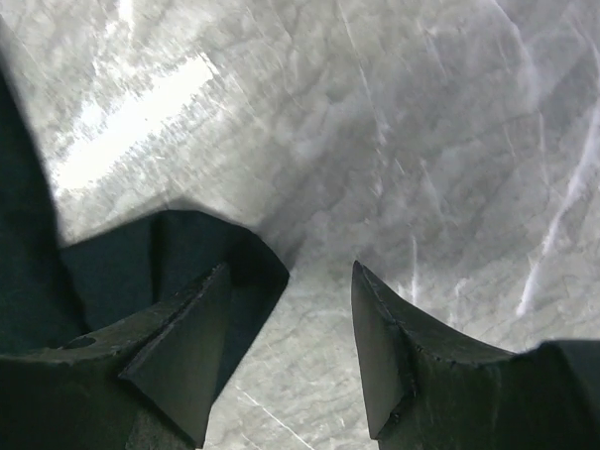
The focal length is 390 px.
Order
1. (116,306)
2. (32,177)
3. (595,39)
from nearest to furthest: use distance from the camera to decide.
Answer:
(595,39) → (32,177) → (116,306)

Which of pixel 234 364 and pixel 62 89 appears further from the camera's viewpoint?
pixel 234 364

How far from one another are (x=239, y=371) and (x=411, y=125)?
0.423 ft

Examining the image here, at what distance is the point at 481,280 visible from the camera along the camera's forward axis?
0.485 ft

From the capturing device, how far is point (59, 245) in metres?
0.152

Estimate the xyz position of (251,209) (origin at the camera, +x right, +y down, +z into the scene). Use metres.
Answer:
(-0.018, -0.006, 0.141)

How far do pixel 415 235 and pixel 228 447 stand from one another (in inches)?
5.95

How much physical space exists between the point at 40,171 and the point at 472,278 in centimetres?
16.4

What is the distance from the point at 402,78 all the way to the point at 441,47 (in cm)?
1.4

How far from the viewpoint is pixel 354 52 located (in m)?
0.116

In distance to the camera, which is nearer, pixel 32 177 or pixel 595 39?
pixel 595 39

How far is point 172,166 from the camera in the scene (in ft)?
0.444

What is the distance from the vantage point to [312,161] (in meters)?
0.132

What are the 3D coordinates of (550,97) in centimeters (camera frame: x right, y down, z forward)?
(7.7, -3.9, 11.8)

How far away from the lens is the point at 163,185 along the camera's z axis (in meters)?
0.139

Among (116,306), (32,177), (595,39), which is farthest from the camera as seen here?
(116,306)

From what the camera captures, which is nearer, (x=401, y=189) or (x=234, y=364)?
(x=401, y=189)

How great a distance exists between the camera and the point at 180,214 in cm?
14.3

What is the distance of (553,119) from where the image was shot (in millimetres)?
120

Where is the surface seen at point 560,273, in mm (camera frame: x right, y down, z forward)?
(98, 18, 144)

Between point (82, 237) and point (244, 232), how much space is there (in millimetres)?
64

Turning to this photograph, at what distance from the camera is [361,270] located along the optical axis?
0.450 feet

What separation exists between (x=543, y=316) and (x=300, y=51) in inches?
5.39
